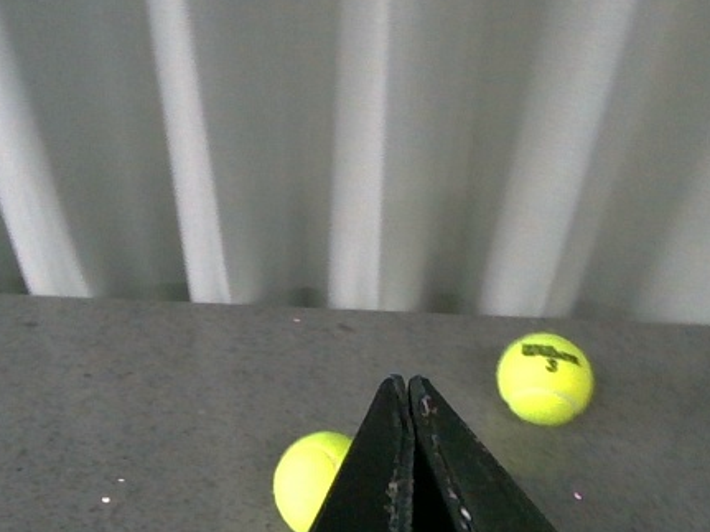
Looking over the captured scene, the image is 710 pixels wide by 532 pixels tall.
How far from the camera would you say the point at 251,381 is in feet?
1.79

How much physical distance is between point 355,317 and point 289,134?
187 mm

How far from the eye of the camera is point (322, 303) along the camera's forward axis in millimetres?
645

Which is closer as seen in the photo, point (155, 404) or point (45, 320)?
point (155, 404)

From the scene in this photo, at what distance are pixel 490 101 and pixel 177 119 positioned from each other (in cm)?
24.6

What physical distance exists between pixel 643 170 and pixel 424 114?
0.20 m

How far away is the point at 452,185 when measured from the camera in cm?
56.4

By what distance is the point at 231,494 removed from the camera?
0.45 metres

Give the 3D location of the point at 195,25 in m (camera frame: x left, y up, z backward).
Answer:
(0.113, 0.169, -0.458)

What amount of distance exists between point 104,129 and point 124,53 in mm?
72

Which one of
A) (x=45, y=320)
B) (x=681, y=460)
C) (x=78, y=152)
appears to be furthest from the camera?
(x=45, y=320)

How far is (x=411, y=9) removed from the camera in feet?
1.49

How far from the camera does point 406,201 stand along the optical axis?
553 mm

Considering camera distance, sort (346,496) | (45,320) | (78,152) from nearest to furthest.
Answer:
(346,496) → (78,152) → (45,320)

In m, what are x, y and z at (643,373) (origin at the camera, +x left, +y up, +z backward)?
(-0.254, -0.095, -0.586)

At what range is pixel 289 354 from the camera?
1.892 ft

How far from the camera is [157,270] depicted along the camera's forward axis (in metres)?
0.64

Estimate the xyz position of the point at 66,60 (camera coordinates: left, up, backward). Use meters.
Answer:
(0.224, 0.160, -0.501)

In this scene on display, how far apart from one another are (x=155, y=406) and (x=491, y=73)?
36.9cm

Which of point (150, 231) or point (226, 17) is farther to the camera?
point (150, 231)

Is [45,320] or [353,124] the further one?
[45,320]

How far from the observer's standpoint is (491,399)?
548 millimetres

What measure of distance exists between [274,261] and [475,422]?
0.23m
